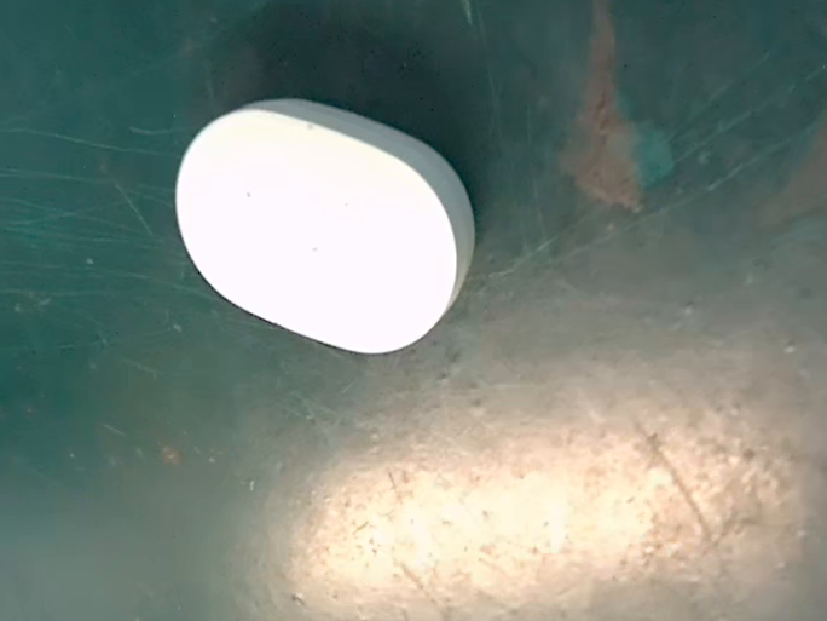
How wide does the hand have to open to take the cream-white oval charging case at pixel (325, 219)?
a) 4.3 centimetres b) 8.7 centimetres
a)

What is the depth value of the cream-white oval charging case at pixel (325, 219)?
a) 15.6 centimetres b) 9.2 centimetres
a)

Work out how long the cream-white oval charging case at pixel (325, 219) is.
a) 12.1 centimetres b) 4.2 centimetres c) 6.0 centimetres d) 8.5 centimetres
c)

